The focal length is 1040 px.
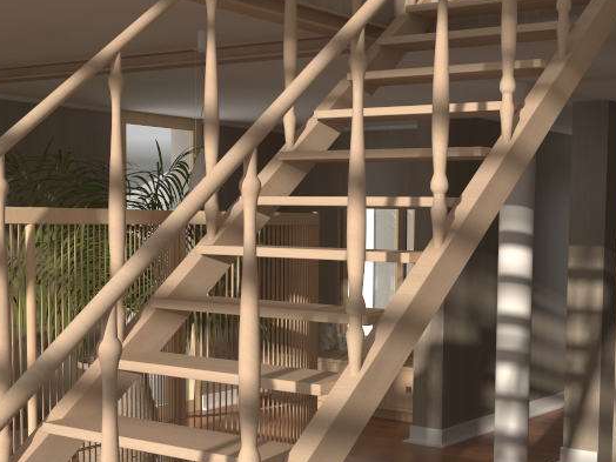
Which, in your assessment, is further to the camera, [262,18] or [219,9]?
[219,9]

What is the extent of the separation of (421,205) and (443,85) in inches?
15.8

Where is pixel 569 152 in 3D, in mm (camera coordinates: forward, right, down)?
(8911, 2261, -687)

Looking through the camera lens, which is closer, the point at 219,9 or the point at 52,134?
the point at 219,9

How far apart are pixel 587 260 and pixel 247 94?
2.44 m

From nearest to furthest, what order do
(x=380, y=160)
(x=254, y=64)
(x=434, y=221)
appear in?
(x=434, y=221) → (x=380, y=160) → (x=254, y=64)

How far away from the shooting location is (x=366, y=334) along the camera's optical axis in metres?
9.04

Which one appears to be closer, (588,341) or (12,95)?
(588,341)

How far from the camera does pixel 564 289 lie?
891 cm

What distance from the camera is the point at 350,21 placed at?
2.75m

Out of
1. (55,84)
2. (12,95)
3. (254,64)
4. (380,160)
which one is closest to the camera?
(380,160)

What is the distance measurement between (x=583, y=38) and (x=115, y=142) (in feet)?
5.71

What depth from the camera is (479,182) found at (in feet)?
10.9

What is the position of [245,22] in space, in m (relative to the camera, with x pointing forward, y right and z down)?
(4.76, -0.27, -0.92)

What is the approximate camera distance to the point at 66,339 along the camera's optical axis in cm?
204

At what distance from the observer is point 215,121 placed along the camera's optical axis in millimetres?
3679

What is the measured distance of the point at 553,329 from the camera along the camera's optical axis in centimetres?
875

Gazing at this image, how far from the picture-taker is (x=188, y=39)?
5251 millimetres

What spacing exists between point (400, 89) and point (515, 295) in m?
1.46

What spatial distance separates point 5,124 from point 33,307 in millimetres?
4306

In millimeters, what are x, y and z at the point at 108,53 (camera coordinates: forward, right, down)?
(3321, -602, -539)

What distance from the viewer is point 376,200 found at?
340 cm

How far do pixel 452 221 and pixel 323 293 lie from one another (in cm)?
618
